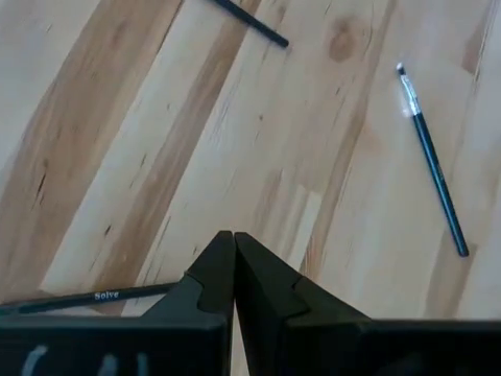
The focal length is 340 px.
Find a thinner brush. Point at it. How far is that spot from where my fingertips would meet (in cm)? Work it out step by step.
Where the fingertips would meet: at (238, 250), depth ≈ 11.0 cm
Thinner brush: at (416, 113), depth ≈ 23.8 cm
Ahead = object depth - fingertip depth = 23.8 - 11.0 = 12.8 cm
Right of the fingertips ≈ 13.9 cm
Down from the fingertips ≈ -7.5 cm
Straight-line distance = √(ahead² + right² + down²) = √(12.8² + 13.9² + (-7.5)²) = 20.3 cm
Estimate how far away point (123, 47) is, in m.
0.20
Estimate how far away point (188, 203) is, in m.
0.19
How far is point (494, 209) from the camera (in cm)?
24.5
